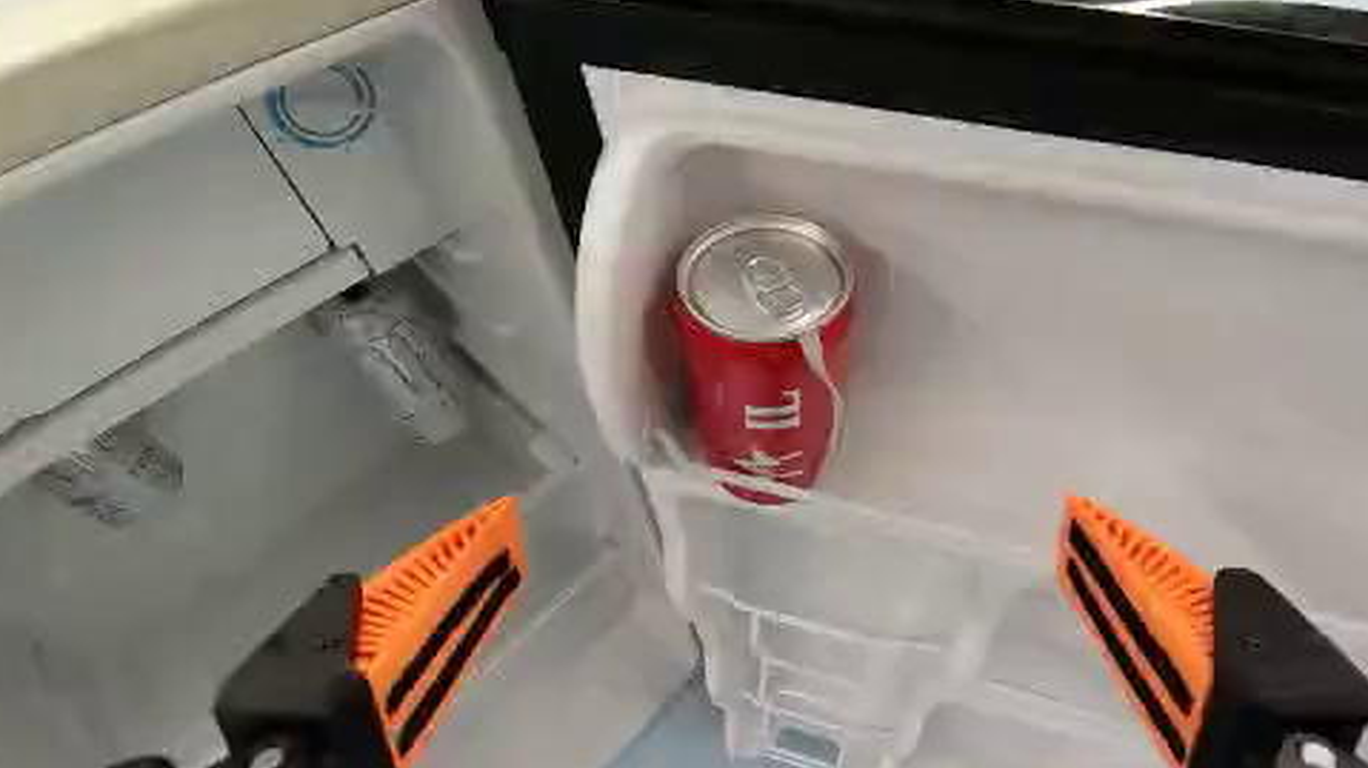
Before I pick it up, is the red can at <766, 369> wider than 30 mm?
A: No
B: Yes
B

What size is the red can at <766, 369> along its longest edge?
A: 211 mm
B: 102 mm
B

